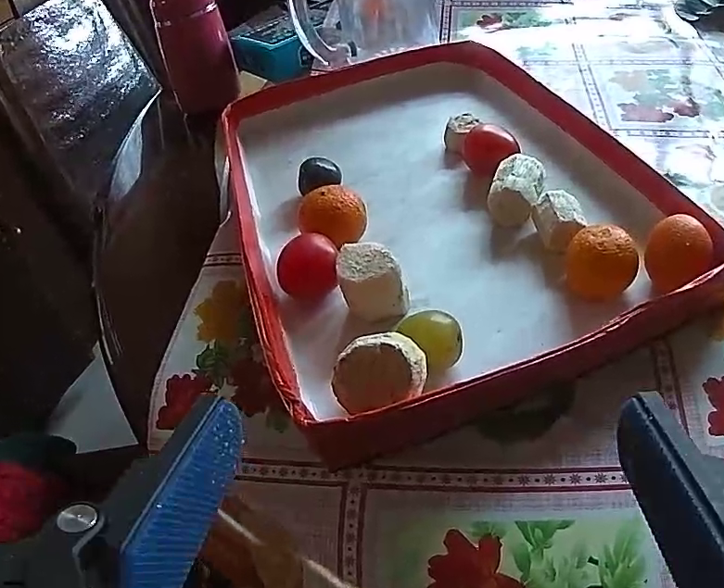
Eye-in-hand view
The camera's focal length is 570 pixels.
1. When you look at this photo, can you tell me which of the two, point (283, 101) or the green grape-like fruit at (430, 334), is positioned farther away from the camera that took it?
point (283, 101)
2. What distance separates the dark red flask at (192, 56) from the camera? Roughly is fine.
51 cm
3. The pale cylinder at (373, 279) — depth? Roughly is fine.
25 cm
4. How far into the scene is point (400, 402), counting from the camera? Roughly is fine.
19 cm
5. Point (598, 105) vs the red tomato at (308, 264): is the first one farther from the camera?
yes
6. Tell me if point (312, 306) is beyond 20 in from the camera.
no
